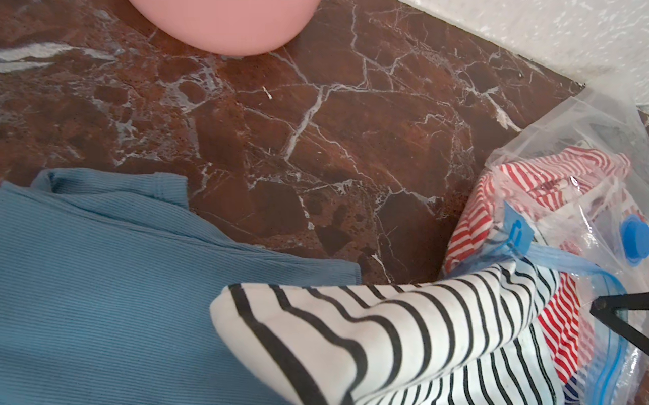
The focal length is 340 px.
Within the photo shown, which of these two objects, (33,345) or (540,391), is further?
(540,391)

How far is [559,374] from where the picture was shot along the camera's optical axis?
271mm

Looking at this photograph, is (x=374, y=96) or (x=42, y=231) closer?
(x=42, y=231)

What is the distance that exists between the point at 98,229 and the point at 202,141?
95mm

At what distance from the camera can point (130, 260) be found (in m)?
0.199

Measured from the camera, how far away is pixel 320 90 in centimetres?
31.6

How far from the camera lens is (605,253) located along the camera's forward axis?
34.1cm

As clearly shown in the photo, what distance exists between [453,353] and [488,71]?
15.08 inches

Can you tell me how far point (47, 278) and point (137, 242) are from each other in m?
0.047

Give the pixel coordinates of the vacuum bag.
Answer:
(600, 140)

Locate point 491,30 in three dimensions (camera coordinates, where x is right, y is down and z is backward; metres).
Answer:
(0.216, -0.207, -0.446)

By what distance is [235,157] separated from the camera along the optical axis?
267 mm

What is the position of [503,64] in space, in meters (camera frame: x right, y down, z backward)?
(0.226, -0.163, -0.435)

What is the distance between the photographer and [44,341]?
179 mm

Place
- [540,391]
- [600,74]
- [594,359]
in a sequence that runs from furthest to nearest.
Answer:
[600,74] > [594,359] > [540,391]

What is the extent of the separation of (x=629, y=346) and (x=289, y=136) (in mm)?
344

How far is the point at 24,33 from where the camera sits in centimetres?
23.7

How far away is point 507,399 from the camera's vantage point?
24.7 cm
